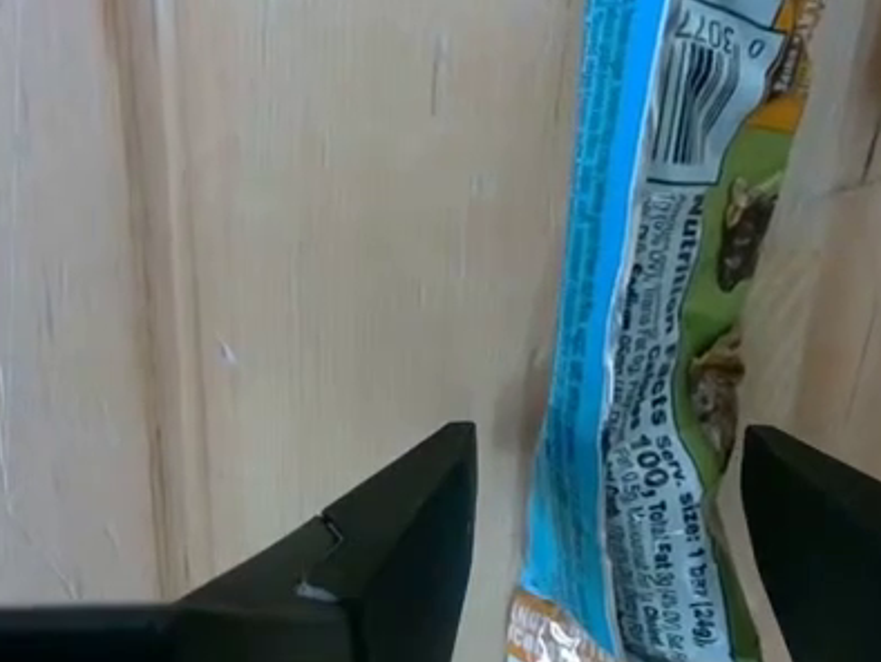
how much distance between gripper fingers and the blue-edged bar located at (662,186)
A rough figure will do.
About 2 in straight-line.
